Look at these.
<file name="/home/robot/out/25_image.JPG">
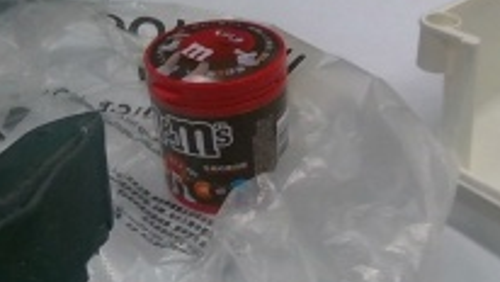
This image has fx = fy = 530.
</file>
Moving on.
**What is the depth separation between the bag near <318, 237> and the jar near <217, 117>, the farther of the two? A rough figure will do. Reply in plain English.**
That's about 43mm.

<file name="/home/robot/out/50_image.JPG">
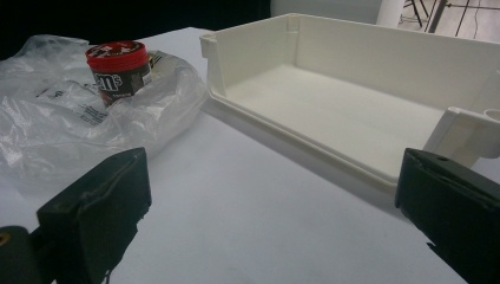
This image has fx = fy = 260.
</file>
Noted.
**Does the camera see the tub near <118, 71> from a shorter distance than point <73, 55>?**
Yes

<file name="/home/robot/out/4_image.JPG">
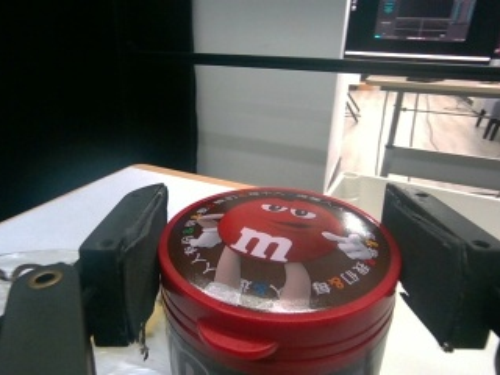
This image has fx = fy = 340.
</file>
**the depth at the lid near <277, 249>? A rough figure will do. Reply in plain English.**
Looks like 73mm.

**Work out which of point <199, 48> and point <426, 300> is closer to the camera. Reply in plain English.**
The nearer one is point <426, 300>.

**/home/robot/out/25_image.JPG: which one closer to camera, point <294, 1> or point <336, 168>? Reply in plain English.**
That would be point <336, 168>.

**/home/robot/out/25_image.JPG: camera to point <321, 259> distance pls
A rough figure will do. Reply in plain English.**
Depth: 176mm.

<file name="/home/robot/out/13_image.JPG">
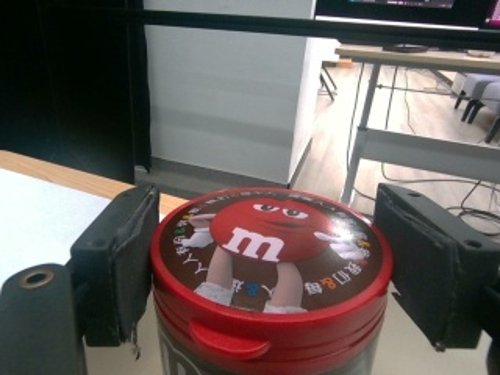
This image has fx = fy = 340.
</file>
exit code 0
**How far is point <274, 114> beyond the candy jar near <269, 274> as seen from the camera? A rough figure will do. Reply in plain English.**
It's 1475mm deeper.

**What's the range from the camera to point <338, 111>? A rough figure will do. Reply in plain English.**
3273mm from the camera.

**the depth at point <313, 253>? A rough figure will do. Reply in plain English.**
Looks like 77mm.

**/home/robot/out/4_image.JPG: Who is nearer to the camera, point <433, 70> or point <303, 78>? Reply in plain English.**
Point <433, 70> is nearer.

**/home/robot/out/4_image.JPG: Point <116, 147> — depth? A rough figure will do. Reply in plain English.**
It's about 1451mm away.

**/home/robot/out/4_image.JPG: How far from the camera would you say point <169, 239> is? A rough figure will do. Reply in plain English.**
About 79mm.

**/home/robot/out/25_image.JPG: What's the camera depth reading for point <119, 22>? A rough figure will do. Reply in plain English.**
Estimated at 382mm.

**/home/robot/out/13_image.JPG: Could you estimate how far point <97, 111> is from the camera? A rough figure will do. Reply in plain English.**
Approximately 1209mm.

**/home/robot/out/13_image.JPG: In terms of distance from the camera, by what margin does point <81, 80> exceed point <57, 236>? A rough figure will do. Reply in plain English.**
That's about 920mm.

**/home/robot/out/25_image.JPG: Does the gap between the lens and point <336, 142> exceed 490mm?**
No

